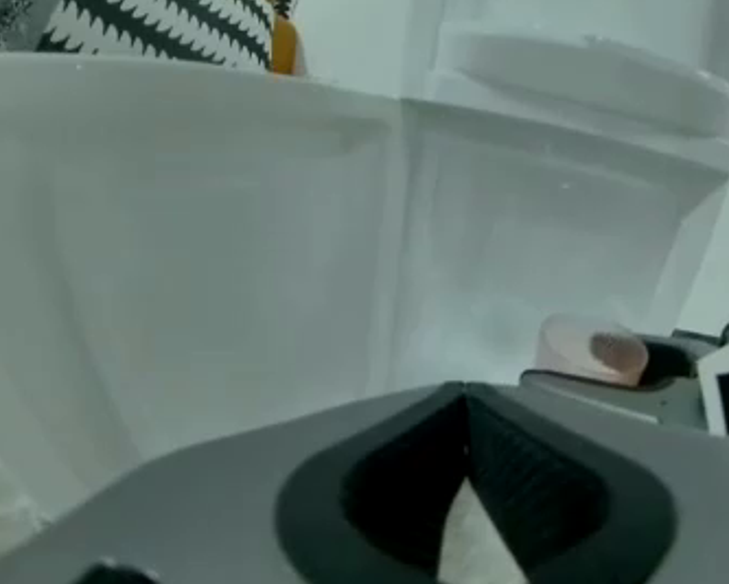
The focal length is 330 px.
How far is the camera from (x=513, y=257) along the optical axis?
30.2 centimetres

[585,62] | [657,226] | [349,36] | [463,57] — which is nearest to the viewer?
[585,62]

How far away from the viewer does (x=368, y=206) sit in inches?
10.49

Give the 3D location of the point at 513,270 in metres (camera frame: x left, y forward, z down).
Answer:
(-0.148, 0.309, -0.019)

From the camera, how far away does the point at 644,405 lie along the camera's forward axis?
135 mm

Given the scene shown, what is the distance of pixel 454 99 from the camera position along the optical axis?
7.96 inches

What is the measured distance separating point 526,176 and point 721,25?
217 mm

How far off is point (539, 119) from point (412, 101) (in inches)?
3.90

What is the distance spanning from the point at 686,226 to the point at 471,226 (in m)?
0.206

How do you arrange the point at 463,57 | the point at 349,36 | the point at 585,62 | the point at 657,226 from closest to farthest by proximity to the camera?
the point at 585,62 → the point at 463,57 → the point at 657,226 → the point at 349,36

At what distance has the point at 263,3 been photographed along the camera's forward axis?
42.8cm

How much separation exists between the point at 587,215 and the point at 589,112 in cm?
10.8

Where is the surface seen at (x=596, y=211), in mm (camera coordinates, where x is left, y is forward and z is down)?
(-201, 235, -66)

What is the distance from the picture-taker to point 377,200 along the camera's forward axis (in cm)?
26.9

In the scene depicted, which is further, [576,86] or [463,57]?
[463,57]

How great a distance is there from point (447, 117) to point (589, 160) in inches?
5.02

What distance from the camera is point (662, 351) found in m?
0.184

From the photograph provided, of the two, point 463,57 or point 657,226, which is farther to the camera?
point 657,226

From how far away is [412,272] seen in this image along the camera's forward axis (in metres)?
0.337

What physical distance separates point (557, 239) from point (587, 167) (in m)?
0.078

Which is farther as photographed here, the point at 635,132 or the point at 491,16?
the point at 491,16

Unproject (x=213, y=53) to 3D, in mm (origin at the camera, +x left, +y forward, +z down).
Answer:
(225, 379, -302)

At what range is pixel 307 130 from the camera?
0.193 meters
